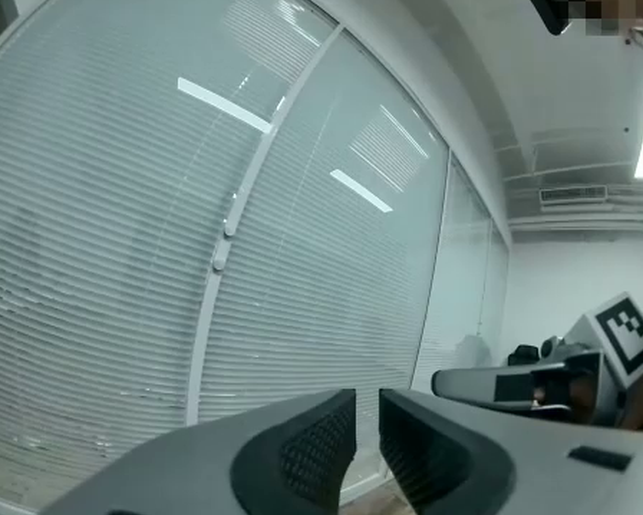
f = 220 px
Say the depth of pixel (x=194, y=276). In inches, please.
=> The camera is 24.2 inches from pixel (x=194, y=276).
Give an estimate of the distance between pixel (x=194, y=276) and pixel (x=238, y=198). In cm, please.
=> Estimated: 27.1 centimeters.
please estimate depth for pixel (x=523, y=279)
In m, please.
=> It's 2.621 meters away.
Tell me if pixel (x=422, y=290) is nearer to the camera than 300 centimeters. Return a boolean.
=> true
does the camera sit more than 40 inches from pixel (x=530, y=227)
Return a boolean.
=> true
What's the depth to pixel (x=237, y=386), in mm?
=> 651 millimeters.
